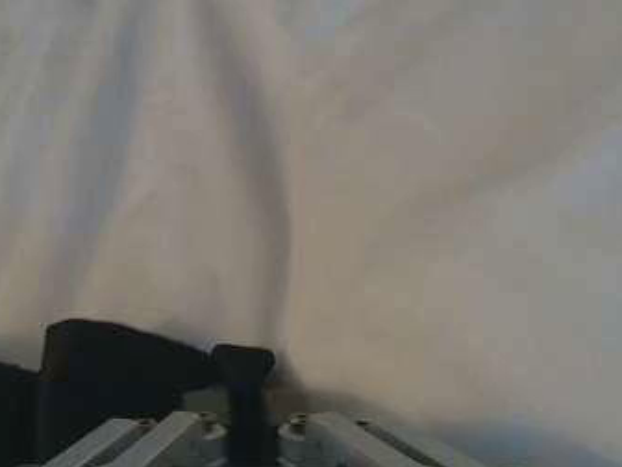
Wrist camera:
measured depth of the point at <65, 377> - 21.7 centimeters
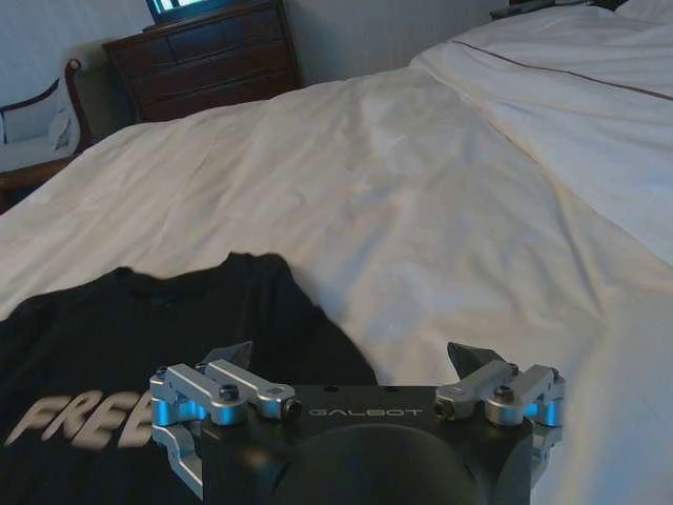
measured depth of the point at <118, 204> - 80.4 centimeters
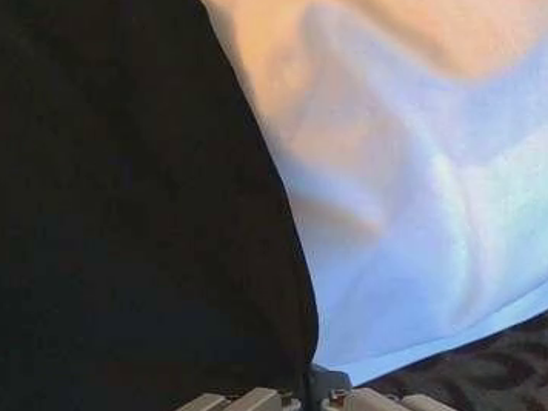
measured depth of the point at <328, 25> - 25.3 centimeters
